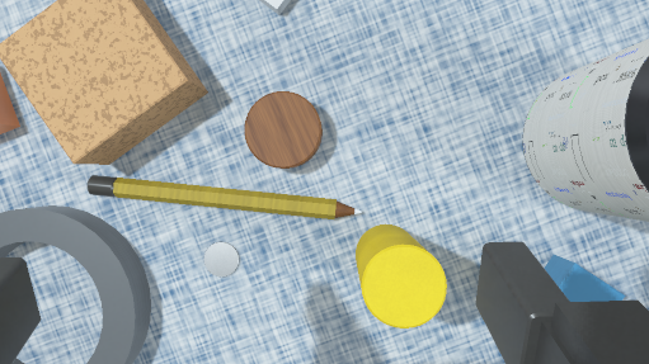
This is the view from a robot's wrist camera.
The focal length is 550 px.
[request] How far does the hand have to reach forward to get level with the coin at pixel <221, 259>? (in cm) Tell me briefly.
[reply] Close to 14.6 centimetres.
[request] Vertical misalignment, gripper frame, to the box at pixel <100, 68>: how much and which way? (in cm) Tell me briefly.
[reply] Around 1.9 centimetres up, I think.
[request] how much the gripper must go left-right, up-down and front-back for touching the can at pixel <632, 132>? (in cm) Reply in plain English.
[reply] Roughly 11.9 centimetres to the right, 1.6 centimetres up and 5.9 centimetres forward.
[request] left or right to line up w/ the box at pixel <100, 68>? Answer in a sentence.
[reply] It's left for the box at pixel <100, 68>.
